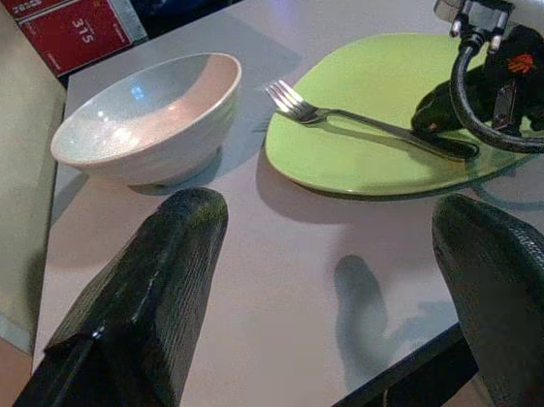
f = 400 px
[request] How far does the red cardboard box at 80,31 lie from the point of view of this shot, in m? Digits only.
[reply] 0.69
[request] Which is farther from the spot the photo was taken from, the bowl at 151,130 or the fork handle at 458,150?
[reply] bowl
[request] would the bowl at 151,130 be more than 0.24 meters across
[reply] no
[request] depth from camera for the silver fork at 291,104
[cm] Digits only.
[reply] 35
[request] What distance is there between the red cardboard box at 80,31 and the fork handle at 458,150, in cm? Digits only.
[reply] 70
